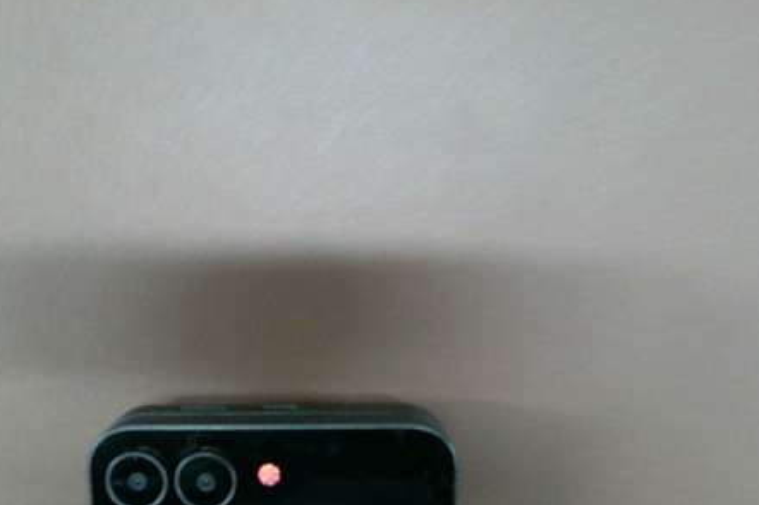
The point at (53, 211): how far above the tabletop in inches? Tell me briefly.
It's 0.0 inches up.

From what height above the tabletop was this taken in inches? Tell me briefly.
The camera is at 6.1 inches.

